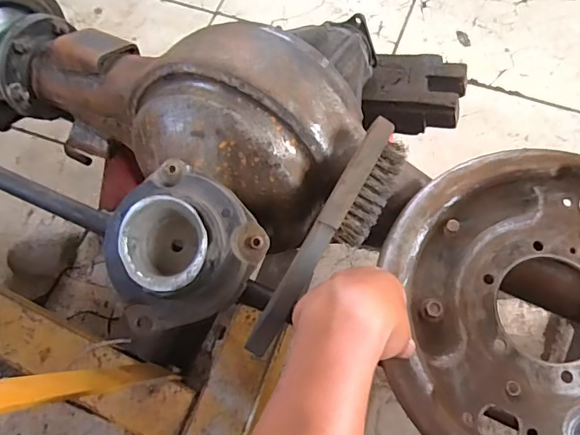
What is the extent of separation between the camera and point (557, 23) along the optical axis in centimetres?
91.7

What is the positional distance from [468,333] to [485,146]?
0.56 meters

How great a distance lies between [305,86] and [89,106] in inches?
10.34

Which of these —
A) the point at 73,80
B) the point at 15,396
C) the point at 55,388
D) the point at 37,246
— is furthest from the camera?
the point at 37,246

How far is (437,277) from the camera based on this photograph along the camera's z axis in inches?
16.07

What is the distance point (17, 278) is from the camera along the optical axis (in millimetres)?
807

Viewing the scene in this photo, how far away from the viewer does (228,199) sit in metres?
0.41

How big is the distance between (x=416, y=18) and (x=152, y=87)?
0.69 meters

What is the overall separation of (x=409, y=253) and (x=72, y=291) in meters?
0.61

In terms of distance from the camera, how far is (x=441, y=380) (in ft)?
1.22

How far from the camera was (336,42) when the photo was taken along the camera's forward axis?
0.59m

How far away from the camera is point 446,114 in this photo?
62.9 centimetres

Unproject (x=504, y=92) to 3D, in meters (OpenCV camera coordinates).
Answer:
(0.421, -0.244, 0.880)

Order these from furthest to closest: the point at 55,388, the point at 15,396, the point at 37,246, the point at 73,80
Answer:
the point at 37,246, the point at 73,80, the point at 55,388, the point at 15,396

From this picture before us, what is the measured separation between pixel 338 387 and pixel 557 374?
9.07 inches

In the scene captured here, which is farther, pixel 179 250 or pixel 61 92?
pixel 61 92

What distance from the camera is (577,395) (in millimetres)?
352

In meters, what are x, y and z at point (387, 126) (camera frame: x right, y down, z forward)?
(0.091, -0.084, 0.423)

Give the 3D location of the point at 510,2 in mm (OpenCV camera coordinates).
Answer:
(462, -448, 945)

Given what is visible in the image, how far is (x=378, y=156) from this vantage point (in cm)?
42.0

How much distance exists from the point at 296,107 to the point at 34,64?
1.076 feet

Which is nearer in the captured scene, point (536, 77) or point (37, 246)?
point (37, 246)

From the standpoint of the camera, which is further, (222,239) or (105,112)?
(105,112)
